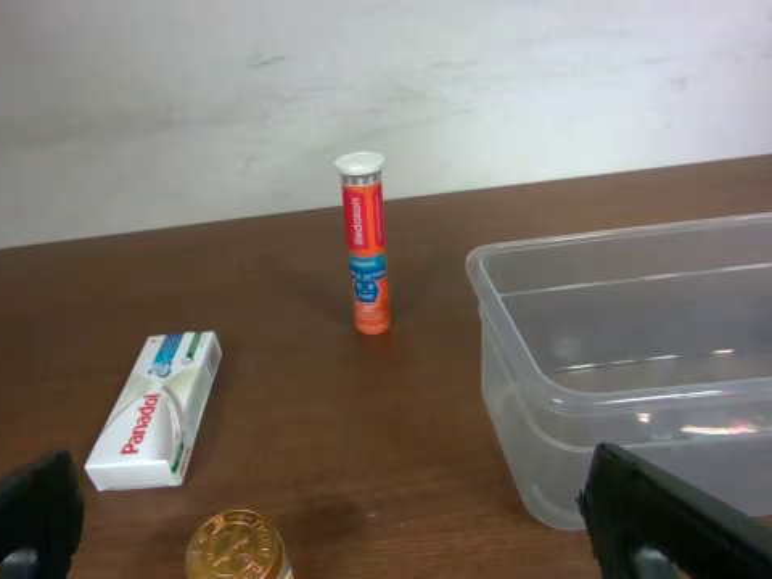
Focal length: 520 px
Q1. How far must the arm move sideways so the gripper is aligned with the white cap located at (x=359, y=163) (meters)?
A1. right: 0.014 meters

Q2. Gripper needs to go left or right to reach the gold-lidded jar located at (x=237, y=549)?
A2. left

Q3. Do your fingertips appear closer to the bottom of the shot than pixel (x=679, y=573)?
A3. no

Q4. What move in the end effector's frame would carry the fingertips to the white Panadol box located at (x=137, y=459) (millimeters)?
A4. left: 112 millimeters, down: 141 millimeters, forward: 149 millimeters

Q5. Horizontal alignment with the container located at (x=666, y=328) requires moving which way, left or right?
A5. right

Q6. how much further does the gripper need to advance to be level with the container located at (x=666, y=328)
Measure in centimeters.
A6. about 22.5 centimeters

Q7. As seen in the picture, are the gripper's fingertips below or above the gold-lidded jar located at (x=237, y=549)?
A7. above

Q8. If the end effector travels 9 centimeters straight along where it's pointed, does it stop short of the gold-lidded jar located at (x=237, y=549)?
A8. no

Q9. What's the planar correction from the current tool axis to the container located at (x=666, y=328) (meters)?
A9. right: 0.216 meters, down: 0.100 meters

